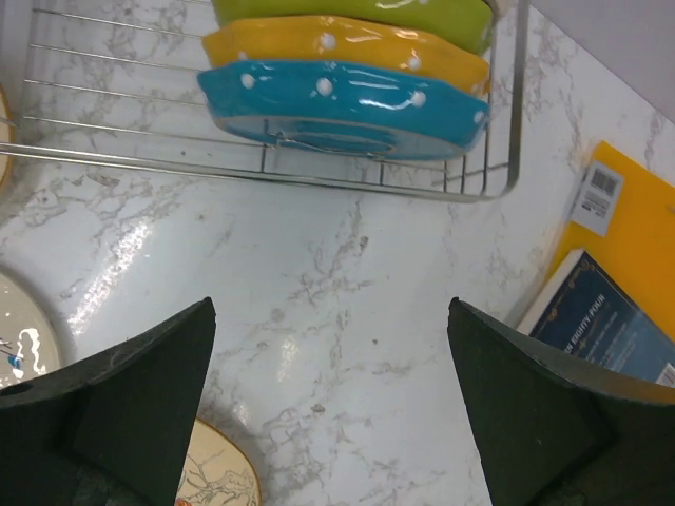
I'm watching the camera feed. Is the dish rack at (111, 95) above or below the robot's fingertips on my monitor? above
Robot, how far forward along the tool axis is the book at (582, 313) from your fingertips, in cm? 13.3 cm
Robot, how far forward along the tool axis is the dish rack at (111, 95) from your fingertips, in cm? 26.3 cm
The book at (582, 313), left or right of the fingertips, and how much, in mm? right: 245 mm
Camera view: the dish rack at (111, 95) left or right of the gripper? left
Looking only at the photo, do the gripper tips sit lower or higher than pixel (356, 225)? lower
